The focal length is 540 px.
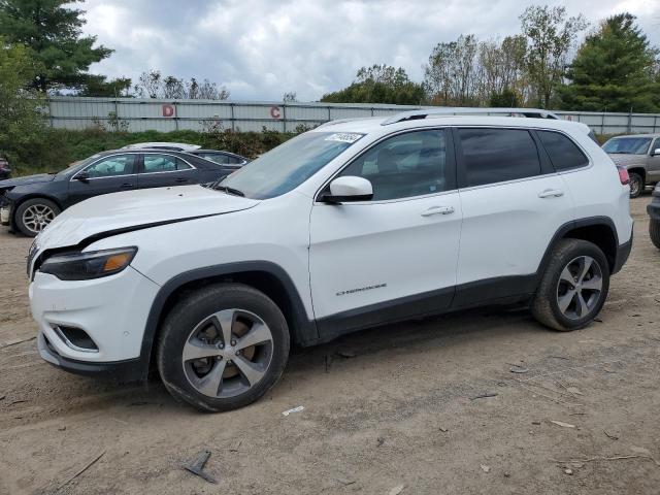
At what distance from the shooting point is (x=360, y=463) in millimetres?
2801

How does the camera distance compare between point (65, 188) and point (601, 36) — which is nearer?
point (65, 188)

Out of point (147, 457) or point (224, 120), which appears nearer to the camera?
point (147, 457)

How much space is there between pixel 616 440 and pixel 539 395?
0.57 meters

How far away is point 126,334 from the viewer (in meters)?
2.98

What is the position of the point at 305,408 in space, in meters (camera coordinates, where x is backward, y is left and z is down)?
(-3.36, 0.15, 1.00)

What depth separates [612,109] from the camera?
4347cm

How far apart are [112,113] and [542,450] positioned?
2886cm

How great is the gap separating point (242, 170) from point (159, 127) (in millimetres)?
26120

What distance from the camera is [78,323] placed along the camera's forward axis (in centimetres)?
295

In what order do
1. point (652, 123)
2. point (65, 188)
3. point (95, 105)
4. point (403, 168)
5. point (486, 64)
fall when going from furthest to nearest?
point (486, 64) > point (652, 123) > point (95, 105) > point (65, 188) > point (403, 168)

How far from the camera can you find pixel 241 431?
311cm

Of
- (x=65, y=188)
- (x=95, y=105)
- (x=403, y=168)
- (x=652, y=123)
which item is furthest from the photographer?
(x=652, y=123)

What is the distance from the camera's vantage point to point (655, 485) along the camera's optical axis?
2.61 m

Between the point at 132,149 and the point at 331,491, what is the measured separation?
9729mm

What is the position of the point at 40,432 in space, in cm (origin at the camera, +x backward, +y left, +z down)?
(-316, 168, 108)

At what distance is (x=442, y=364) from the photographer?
157 inches

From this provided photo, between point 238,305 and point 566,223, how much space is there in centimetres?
276

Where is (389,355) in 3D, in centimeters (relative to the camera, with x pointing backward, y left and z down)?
(-415, -45, 82)

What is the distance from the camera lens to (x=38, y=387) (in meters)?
3.71

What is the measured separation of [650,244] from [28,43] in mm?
31891

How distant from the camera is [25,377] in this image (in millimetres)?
3848

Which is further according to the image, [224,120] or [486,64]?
[486,64]
